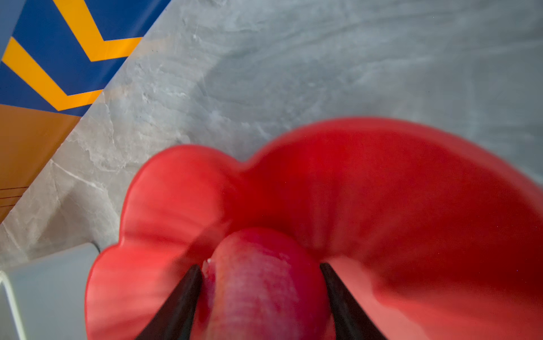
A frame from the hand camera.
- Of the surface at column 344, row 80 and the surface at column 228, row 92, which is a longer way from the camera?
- The surface at column 228, row 92
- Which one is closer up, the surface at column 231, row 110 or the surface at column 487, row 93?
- The surface at column 487, row 93
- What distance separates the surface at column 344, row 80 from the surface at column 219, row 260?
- About 10 centimeters
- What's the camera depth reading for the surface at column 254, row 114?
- About 12 centimeters
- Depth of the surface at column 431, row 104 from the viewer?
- About 9 centimeters
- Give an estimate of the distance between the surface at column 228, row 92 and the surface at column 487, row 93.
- About 13 centimeters
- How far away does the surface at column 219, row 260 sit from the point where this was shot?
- About 8 centimeters
